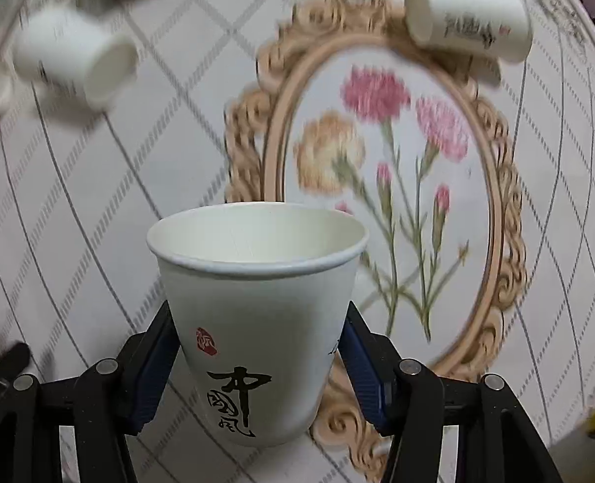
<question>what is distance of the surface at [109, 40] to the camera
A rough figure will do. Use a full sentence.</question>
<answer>The distance from the camera to the surface at [109, 40] is 5 in.</answer>
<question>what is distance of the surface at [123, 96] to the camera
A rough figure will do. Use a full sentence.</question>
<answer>The distance from the camera to the surface at [123, 96] is 7 in.</answer>
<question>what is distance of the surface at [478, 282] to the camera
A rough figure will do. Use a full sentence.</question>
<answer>The distance from the camera to the surface at [478, 282] is 7 in.</answer>
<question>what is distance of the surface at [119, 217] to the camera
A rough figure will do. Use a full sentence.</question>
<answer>The distance from the camera to the surface at [119, 217] is 7 in.</answer>
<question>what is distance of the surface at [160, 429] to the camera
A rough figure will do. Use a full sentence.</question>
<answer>The distance from the camera to the surface at [160, 429] is 7 in.</answer>
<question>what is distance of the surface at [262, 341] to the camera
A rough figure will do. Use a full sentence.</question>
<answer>The distance from the camera to the surface at [262, 341] is 3 in.</answer>
